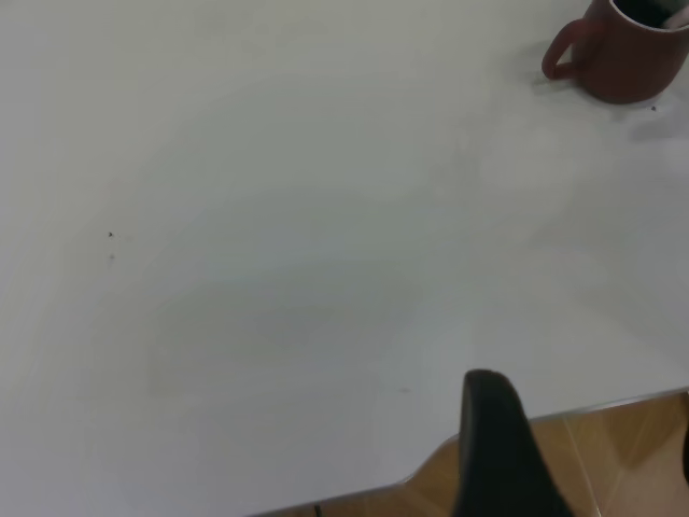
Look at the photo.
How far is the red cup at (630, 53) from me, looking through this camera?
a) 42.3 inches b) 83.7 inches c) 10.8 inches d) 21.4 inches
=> d)
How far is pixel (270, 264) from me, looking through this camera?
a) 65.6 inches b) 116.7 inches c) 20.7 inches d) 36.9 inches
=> c)
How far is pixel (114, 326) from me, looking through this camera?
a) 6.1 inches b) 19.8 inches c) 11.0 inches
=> b)
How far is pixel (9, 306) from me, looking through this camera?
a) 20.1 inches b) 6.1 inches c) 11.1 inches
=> a)
